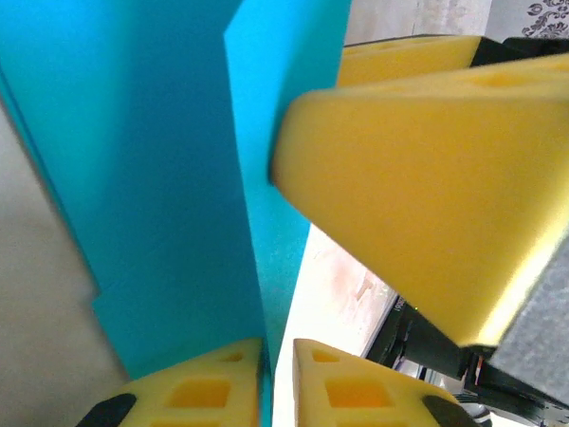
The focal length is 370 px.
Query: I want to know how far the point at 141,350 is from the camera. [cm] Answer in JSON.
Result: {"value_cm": 7.5}
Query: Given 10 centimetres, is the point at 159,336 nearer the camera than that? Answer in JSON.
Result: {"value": true}
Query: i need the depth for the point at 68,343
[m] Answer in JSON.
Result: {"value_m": 0.065}
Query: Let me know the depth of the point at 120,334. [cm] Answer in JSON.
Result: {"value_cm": 7.2}
